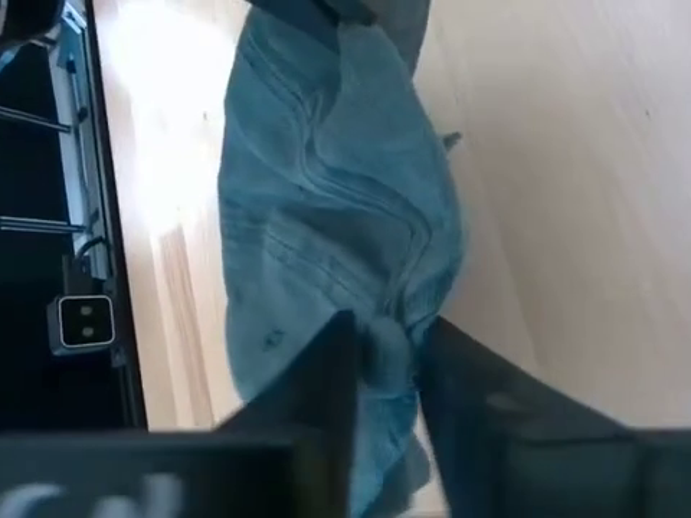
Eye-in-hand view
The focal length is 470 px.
depth at point (481,274): 227 millimetres
depth at point (482,179): 229 millimetres
depth at point (88,128): 481 millimetres
depth at point (115,307): 419 millimetres
depth at point (520,167): 218 millimetres
depth at point (595,340): 198 millimetres
sensor-to-point (436,374) distance: 85 millimetres
true distance point (88,128) to point (482,179): 430 millimetres
